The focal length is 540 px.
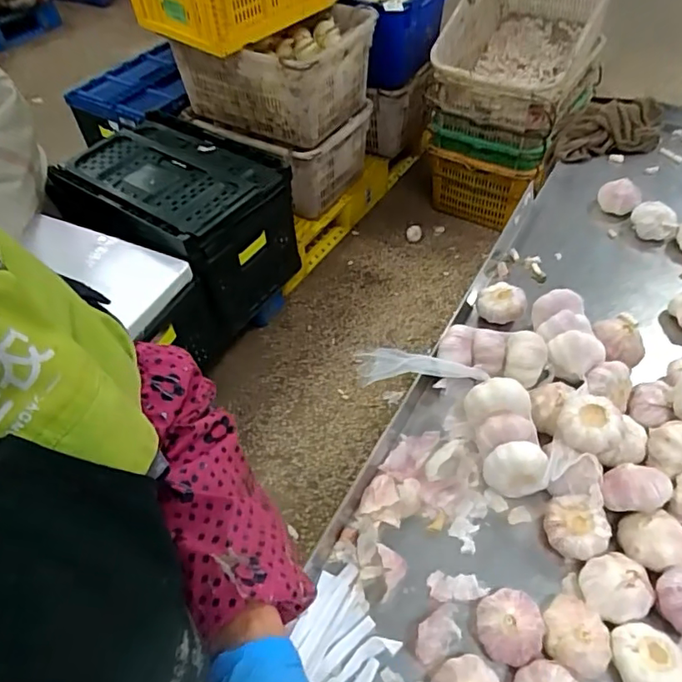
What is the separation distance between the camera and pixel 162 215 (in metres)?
1.386

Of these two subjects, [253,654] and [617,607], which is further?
[617,607]

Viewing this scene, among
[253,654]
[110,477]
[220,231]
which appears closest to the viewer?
[110,477]

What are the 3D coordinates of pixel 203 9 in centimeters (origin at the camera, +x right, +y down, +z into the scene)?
(-37.5, -90.6, 148.3)

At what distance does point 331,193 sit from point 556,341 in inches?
55.75

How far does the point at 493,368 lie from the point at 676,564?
24.9 cm

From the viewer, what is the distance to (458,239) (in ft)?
6.724

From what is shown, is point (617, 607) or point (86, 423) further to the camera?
point (617, 607)

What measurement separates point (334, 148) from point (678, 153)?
1110mm

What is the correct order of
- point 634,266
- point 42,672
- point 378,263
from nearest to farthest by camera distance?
point 42,672
point 634,266
point 378,263

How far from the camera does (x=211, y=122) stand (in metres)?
1.858

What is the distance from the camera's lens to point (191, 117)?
1.889m

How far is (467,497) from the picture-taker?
553mm

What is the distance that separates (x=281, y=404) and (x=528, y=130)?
3.810 ft

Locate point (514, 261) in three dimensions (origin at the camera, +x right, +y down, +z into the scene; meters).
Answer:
(0.251, -0.116, 0.786)

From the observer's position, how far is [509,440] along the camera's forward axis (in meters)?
0.537

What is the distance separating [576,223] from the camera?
2.743 ft

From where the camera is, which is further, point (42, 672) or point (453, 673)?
point (453, 673)

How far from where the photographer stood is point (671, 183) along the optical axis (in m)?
0.891

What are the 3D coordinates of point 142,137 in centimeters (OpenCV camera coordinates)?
(-59.2, -60.7, 162.0)

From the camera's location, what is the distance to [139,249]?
1377mm

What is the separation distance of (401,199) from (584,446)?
5.866 ft

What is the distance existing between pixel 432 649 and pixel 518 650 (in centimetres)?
7.0
